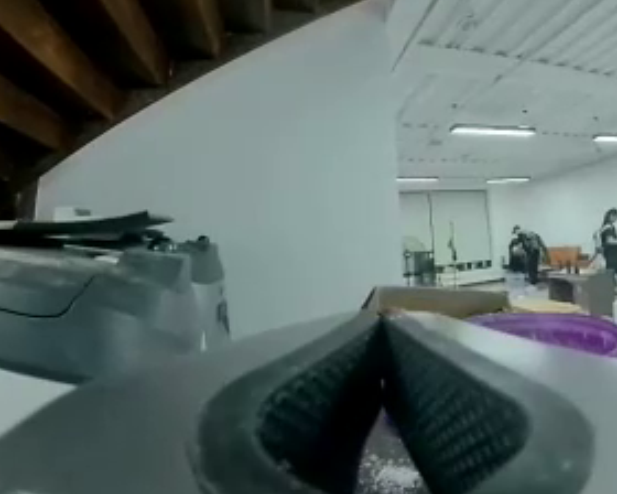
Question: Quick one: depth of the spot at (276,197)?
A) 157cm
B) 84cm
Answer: A

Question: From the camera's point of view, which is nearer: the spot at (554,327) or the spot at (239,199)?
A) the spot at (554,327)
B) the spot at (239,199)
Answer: A

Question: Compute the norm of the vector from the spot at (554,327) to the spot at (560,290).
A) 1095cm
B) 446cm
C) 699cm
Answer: B

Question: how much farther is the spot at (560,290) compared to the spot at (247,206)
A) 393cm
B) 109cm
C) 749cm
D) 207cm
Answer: D

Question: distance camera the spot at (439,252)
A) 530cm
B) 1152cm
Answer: A

